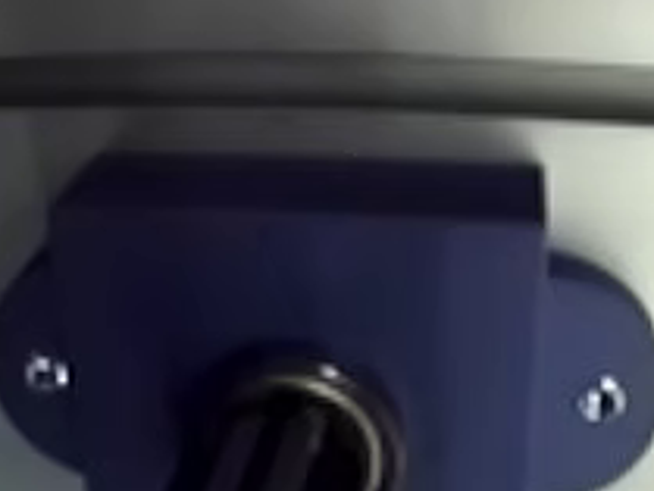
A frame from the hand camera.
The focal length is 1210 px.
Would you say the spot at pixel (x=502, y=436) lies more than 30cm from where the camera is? No.
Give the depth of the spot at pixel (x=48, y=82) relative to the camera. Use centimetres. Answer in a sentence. The spot at pixel (x=48, y=82) has a depth from the camera of 20.3cm.
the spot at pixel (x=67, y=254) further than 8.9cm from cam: Yes.
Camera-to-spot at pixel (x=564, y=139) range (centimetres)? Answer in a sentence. Judging by eye, the spot at pixel (x=564, y=139) is 18.8cm from the camera.
